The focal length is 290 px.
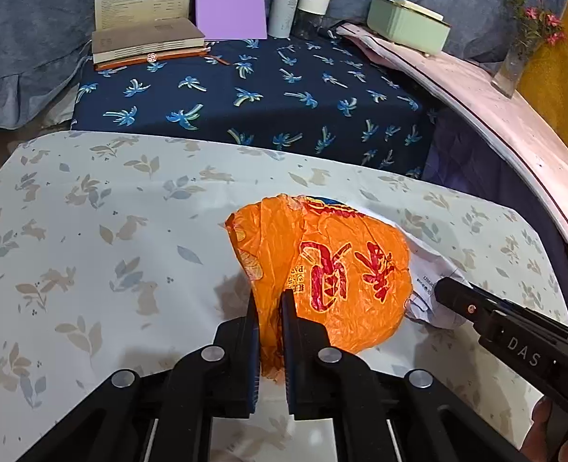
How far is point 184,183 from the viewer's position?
226 mm

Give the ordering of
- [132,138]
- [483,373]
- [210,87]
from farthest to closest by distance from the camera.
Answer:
1. [210,87]
2. [132,138]
3. [483,373]

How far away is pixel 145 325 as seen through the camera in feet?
0.501

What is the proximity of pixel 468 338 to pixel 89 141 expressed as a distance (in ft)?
1.271

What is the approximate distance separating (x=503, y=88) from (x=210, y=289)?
3.588 feet

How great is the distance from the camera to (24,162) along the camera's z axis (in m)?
0.209

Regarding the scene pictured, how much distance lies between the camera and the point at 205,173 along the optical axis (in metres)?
0.238

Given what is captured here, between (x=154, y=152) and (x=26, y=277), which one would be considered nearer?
(x=26, y=277)

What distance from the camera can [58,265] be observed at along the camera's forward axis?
160 mm

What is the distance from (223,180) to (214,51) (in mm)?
392

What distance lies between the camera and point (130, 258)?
177 mm

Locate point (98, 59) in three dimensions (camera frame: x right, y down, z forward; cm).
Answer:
(-30.6, -28.2, 35.2)

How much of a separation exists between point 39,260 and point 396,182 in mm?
322

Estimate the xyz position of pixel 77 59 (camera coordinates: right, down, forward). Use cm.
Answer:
(-43.8, -36.3, 42.9)

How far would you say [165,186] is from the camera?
0.221 m

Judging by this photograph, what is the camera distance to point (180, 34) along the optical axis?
0.423 metres

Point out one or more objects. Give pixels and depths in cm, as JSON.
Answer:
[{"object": "green box", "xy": [407, 25], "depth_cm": 52.9}, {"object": "pink-covered ledge", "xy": [510, 116], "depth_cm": 52.6}, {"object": "open book", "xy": [148, 36], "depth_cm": 39.9}, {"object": "paper", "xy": [428, 273], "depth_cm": 18.0}, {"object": "leaf-print table cloth", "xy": [80, 245], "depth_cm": 17.3}, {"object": "orange plastic bag", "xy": [333, 278], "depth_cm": 14.0}]

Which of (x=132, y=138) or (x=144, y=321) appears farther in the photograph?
(x=132, y=138)
